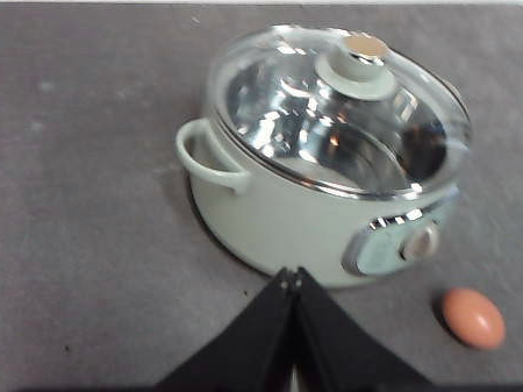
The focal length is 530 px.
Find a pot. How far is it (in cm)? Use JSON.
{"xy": [306, 190], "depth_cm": 38.0}
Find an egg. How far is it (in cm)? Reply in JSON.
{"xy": [475, 318], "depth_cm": 46.3}
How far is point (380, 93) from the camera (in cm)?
42.4
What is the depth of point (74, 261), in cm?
45.0
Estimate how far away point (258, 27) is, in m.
0.81
